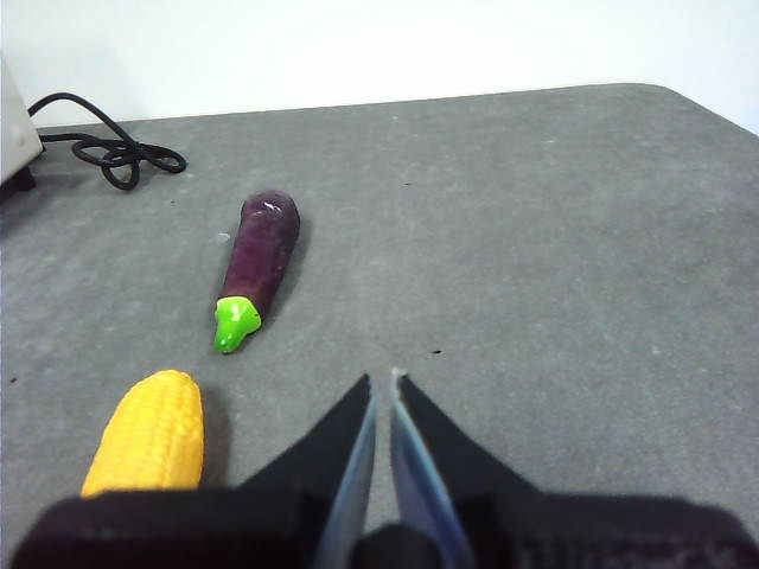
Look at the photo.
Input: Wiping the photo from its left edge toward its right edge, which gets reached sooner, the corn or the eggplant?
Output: the corn
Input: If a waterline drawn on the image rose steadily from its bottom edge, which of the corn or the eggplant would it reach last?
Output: the eggplant
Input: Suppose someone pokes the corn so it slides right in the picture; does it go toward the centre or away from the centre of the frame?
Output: toward the centre
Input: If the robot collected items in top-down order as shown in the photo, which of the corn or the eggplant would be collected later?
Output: the corn
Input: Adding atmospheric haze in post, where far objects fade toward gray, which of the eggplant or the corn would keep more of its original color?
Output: the corn
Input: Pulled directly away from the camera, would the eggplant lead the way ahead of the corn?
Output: yes
